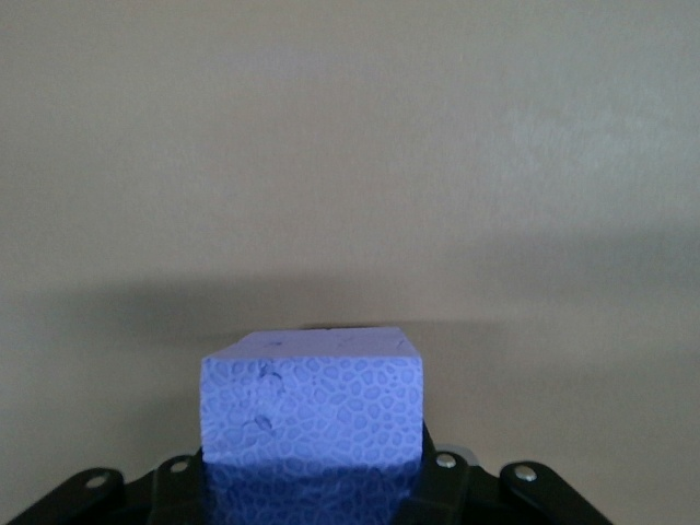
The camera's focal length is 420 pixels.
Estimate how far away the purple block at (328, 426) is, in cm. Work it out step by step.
Actual size ≈ 5.8 cm
Endpoints: (201, 426), (421, 426)
Size in the image = 421 - 201 = 220 px
Depth = focal length × actual size / size in the image = 420 × 5.8 / 220 = 11.1 cm
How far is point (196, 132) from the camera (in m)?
0.20
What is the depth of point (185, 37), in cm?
19.5
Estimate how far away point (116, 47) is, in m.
0.20
